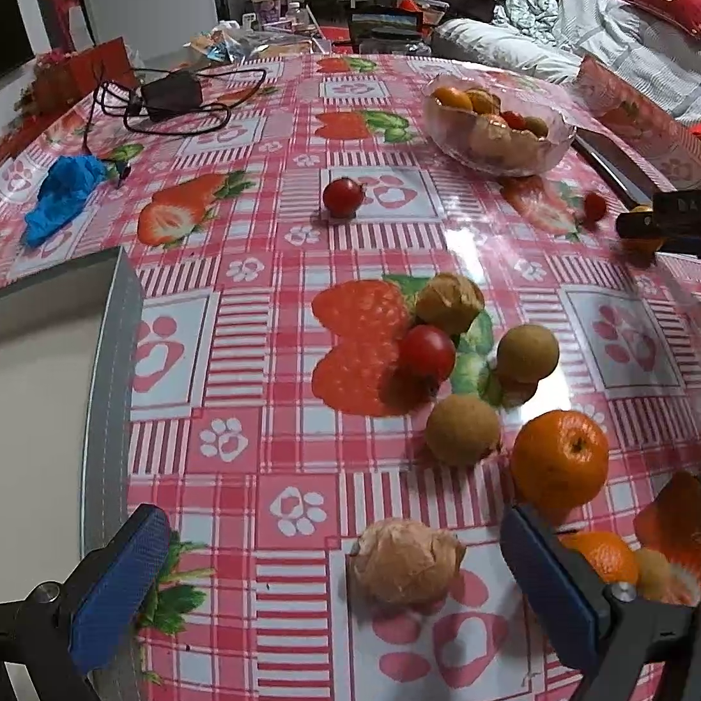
<question>Determine the physical width of the tomato located at (428, 353). In m, please.</question>
<answer>Roughly 0.022 metres.</answer>
<question>How far is the papery husked fruit located at (406, 569) from where the picture was taken, in m?</question>
<answer>That's 0.106 metres.</answer>
